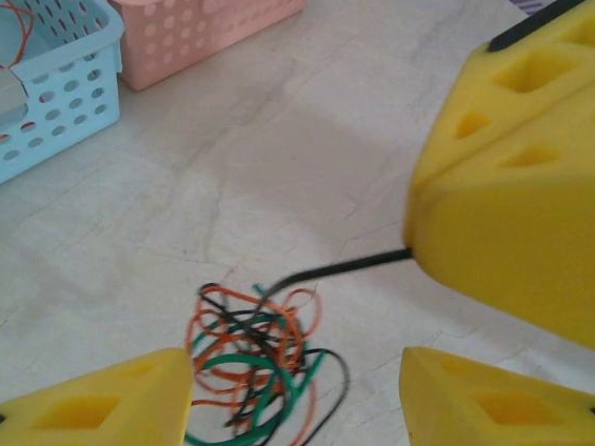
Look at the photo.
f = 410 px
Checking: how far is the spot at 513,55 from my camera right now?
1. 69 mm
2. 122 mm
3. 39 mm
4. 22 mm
1
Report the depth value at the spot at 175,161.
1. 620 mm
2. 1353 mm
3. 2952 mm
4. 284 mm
4
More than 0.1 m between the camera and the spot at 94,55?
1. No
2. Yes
2
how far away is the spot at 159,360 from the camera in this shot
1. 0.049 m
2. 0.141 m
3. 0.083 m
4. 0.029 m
3
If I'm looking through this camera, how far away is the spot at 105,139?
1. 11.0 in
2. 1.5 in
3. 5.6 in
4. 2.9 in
1
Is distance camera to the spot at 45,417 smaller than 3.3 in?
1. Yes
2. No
1
